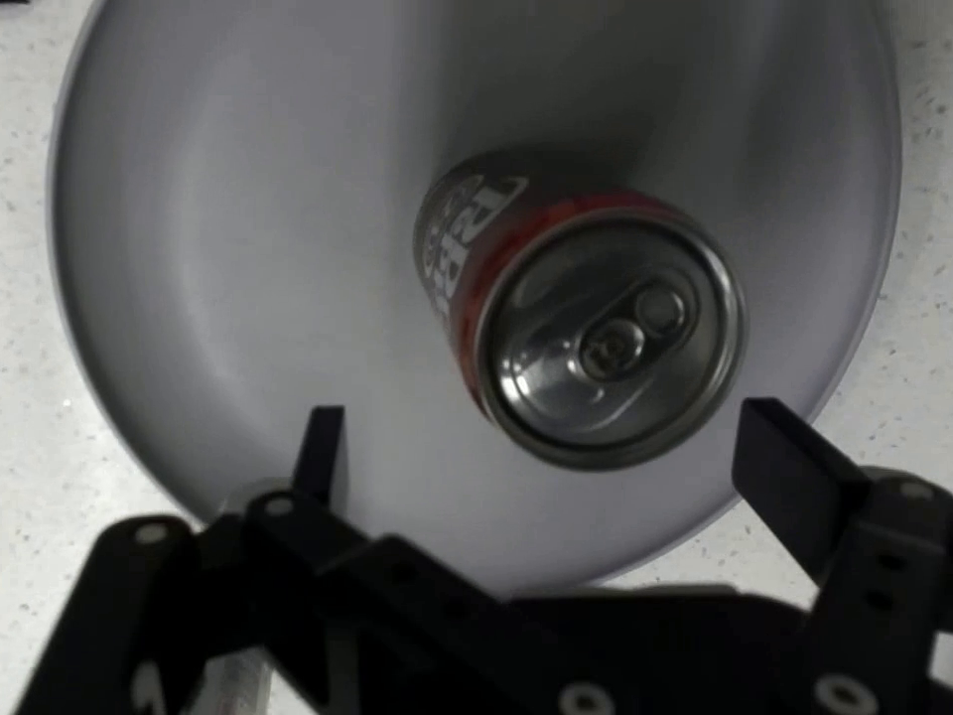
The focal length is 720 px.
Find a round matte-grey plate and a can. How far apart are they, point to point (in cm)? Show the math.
Round matte-grey plate: pixel (268, 120), depth: about 21.9 cm
Can: pixel (582, 286), depth: about 13.6 cm
Offset across the image: about 9.4 cm
Depth offset = 21.9 - 13.6 = 8.3 cm
Straight-line distance = sqrt(offset across the image^2 + depth offset^2) = sqrt(9.4^2 + 8.3^2) = 12.5 cm
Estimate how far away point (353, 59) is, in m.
0.216
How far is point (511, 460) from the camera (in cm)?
26.9
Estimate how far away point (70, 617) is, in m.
0.088
